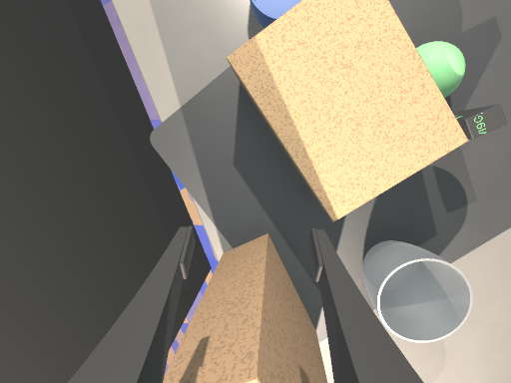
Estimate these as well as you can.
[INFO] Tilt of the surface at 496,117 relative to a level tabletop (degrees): 0
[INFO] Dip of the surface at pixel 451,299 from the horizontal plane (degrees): 86
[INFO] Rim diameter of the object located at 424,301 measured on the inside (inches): 3.2
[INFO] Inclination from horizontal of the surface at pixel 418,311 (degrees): 83
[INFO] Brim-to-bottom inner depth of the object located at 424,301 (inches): 3.0
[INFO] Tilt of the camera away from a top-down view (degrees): 10
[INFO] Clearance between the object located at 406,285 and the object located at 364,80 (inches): 2.8
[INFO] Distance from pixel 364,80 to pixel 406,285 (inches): 10.0
